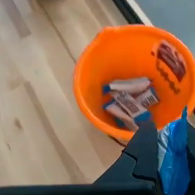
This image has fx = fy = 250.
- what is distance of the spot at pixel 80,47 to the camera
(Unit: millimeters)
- 511 mm
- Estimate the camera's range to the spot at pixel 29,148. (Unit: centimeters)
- 44.8 cm
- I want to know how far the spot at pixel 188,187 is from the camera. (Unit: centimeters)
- 7.7 cm
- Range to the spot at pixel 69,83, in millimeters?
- 484 mm
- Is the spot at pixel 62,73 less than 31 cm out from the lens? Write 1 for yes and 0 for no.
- 0
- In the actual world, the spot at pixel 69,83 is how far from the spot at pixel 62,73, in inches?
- 1.0 in
